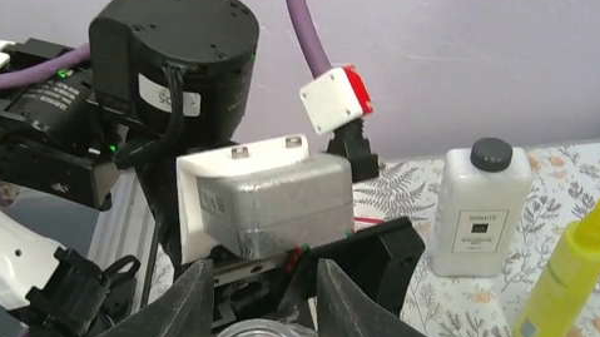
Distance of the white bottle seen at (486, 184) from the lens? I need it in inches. Somewhere near 18.0 in.
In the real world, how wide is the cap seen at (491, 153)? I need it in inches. Around 1.4 in across.
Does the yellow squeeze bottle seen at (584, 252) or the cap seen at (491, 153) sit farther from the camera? the cap
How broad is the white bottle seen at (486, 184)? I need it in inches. About 3.1 in.
